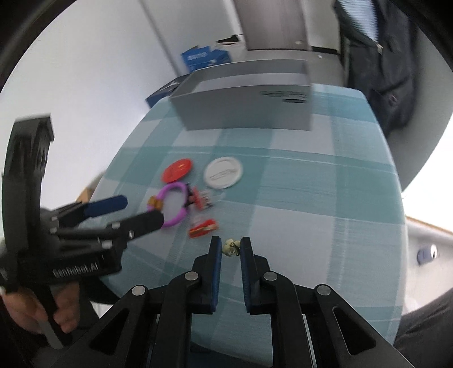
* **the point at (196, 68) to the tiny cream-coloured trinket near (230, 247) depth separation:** 38.3 inches.
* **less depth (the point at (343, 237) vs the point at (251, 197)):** The point at (343, 237).
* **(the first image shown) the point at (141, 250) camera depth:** 6.7 inches.
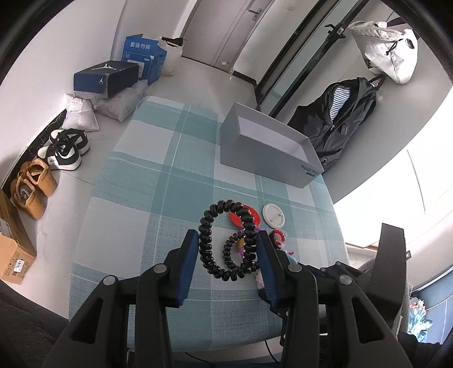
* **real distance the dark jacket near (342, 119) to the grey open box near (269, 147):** 16.3 inches.
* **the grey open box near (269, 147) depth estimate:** 9.6 inches.
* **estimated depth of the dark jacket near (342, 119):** 17.3 inches.
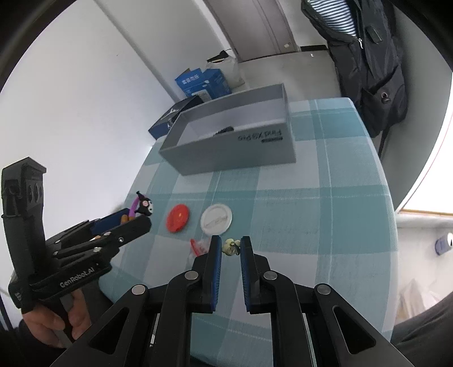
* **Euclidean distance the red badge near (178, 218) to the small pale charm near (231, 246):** 5.0 inches.
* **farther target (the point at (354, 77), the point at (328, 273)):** The point at (354, 77).
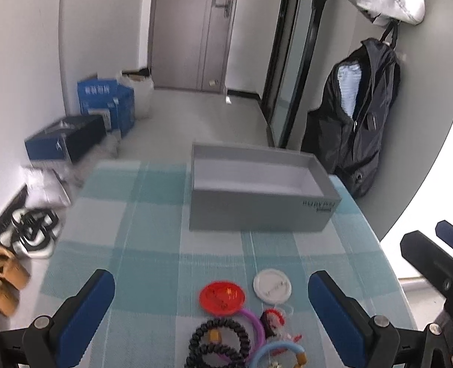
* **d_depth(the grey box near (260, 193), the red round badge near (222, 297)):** 1.7 inches.
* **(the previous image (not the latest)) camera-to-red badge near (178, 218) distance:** 9.0 inches.
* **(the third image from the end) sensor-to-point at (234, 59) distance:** 72.7 inches.
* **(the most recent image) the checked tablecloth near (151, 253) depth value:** 9.0 inches.
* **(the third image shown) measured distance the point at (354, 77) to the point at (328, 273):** 15.7 inches.
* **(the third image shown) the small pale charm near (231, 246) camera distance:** 4.9 inches.
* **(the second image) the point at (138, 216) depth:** 6.7 inches.
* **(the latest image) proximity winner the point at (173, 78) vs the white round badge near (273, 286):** The white round badge near (273, 286).
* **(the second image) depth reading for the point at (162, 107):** 11.2 inches.
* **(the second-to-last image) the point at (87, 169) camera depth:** 28.8 inches.
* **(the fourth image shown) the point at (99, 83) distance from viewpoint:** 41.9 inches.
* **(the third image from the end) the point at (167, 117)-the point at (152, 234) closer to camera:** The point at (152, 234).
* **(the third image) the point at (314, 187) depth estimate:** 6.9 inches.
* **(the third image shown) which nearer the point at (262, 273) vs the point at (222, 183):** The point at (262, 273).
